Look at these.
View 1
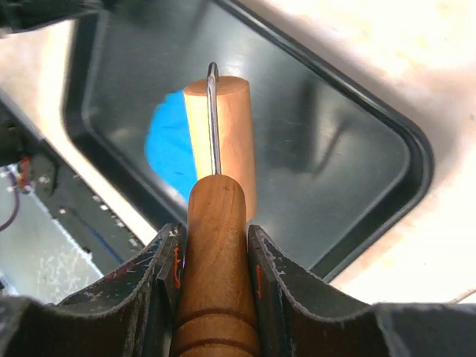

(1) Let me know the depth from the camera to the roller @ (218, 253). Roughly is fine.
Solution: 12 centimeters
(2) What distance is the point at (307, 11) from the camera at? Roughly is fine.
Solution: 24 centimeters
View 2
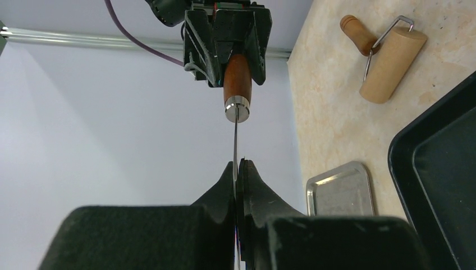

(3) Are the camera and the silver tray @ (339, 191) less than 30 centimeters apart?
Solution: nope
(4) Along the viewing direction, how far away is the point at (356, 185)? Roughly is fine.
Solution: 42 centimeters
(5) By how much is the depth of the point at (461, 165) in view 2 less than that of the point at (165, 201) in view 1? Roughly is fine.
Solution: 14 centimeters
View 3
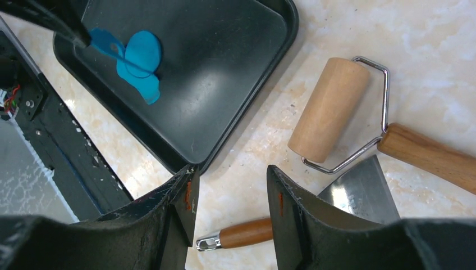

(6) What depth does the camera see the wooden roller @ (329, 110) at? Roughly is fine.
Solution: 22 centimeters
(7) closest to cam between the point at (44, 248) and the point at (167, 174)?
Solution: the point at (44, 248)
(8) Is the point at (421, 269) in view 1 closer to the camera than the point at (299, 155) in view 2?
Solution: yep
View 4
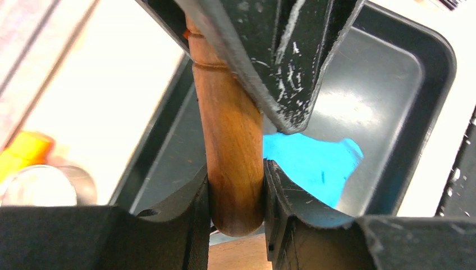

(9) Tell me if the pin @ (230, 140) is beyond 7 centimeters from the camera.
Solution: yep
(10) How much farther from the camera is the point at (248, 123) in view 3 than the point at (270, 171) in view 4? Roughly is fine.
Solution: 16 centimeters
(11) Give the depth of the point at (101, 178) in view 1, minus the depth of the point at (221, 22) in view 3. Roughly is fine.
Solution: 14 centimeters
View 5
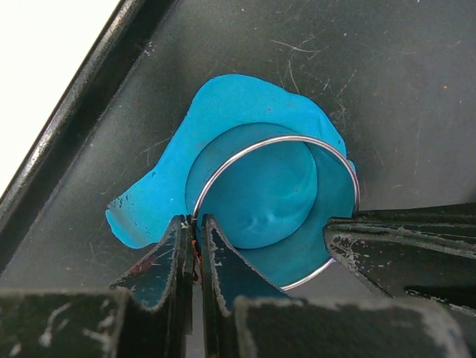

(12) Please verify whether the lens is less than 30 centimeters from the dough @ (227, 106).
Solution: yep
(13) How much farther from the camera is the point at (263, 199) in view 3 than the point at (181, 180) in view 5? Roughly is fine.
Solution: 12 centimeters
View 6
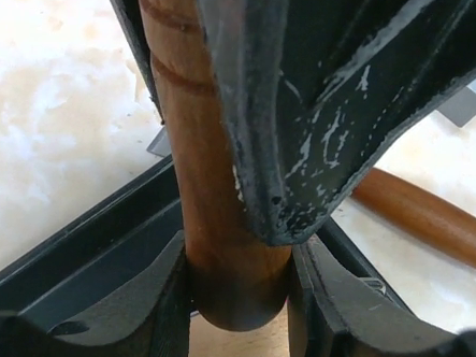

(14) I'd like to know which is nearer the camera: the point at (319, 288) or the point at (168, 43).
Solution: the point at (168, 43)
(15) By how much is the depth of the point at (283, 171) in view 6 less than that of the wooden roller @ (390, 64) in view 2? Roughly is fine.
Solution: 24 centimeters
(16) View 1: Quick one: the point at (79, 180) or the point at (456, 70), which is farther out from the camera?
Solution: the point at (79, 180)
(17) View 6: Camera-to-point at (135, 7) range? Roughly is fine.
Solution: 8 centimeters
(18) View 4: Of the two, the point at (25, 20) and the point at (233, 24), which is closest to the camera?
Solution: the point at (233, 24)
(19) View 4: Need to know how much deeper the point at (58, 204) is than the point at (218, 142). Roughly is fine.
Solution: 15 centimeters
